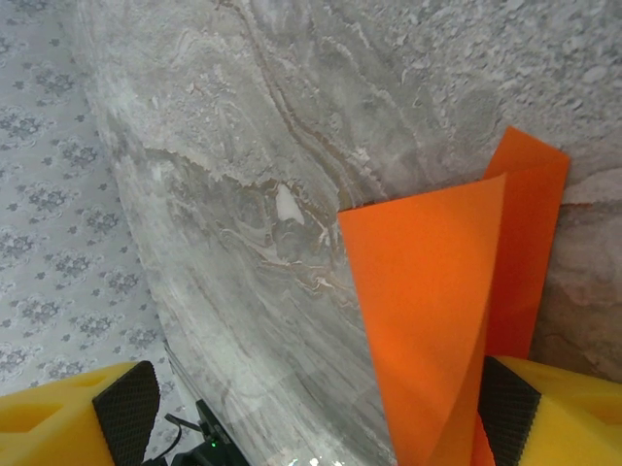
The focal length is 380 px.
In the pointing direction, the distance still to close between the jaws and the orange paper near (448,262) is 1.1 cm.
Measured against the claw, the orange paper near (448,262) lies right.
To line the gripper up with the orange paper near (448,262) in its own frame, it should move 3.2 cm to the right and 2.6 cm up.
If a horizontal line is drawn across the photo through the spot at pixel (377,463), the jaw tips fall above it.
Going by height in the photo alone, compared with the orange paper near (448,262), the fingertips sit lower.
